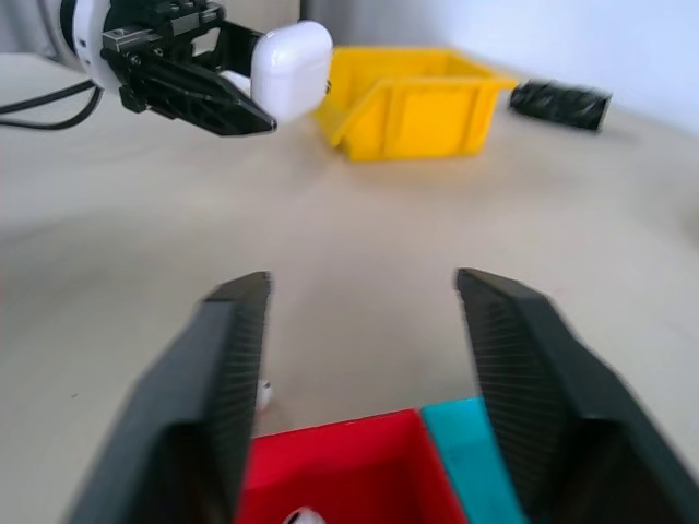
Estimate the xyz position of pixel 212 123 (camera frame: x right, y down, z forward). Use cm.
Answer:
(-6.6, -6.9, 21.6)

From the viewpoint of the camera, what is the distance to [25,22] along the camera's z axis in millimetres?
237

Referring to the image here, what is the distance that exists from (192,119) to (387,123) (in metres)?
0.205

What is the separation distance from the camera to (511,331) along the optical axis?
7.4 cm

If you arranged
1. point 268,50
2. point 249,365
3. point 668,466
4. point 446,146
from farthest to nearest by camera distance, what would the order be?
1. point 446,146
2. point 268,50
3. point 249,365
4. point 668,466

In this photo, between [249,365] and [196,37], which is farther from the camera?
[196,37]

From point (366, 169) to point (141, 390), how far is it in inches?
14.18

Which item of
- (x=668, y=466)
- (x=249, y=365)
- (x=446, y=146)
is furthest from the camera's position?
(x=446, y=146)

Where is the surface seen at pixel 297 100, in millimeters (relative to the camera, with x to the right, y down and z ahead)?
(-22, -80, 214)

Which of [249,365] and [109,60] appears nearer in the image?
[249,365]

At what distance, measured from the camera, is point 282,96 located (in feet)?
0.677

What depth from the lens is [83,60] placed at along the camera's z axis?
0.750ft

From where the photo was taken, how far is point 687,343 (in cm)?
24.7

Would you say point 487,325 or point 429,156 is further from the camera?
point 429,156

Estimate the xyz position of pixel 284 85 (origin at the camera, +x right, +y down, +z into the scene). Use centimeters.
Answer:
(-2.7, -8.3, 20.3)

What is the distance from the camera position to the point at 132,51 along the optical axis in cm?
20.6

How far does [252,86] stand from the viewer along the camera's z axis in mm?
206

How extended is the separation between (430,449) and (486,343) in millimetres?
75

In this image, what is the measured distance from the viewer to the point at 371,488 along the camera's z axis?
160 mm

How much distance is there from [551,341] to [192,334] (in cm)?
5.7

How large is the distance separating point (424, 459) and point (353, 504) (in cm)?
3.3

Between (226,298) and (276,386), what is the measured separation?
0.137 m

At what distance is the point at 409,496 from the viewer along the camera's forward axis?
6.19 inches
